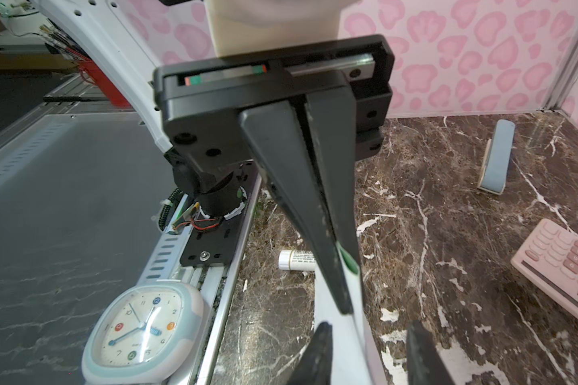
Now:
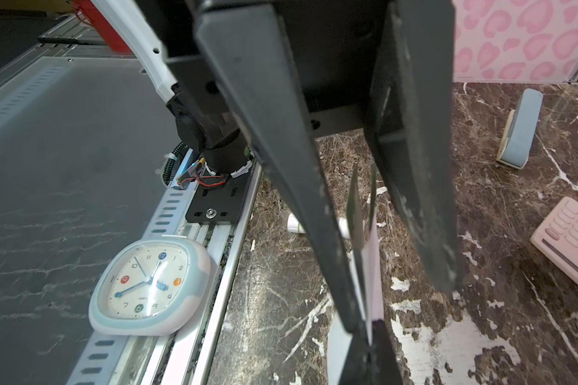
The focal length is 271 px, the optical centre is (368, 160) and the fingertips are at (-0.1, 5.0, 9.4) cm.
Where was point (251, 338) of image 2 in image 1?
[243, 380]
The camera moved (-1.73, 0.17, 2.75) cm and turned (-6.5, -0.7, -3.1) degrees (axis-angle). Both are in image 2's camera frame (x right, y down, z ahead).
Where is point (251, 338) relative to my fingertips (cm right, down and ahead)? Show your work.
Same point in image 1: (243, 380)
Lens distortion: small, but non-square pixels can throw off triangulation
Depth ~ 29.3 cm
Right of the camera ~ -12.7 cm
Down from the camera ~ 18.1 cm
Offset = (right, down, depth) - fingertips = (-12.7, 18.1, 29.3) - (-0.1, 5.0, 9.4) = (-12.6, 13.1, 19.9) cm
Would closing now pinch that exact spot? no
